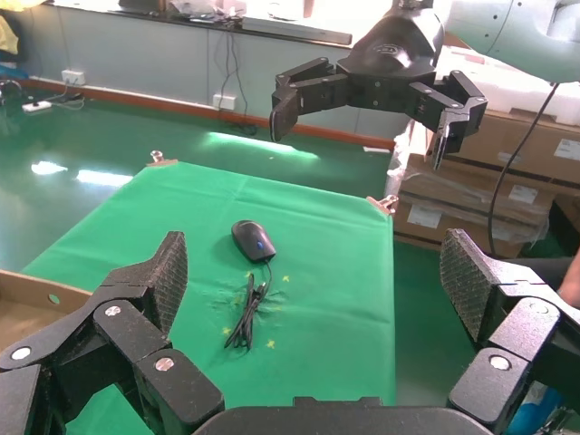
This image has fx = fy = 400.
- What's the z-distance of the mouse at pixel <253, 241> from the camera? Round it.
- 70 centimeters.
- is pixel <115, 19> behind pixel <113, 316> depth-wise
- Yep.
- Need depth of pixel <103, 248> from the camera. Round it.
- 69 centimeters.
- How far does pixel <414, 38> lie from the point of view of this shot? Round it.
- 33 centimeters.
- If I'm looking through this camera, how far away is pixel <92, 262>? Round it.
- 66 centimeters.
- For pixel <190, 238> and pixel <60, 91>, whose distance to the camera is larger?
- Pixel <60, 91>.
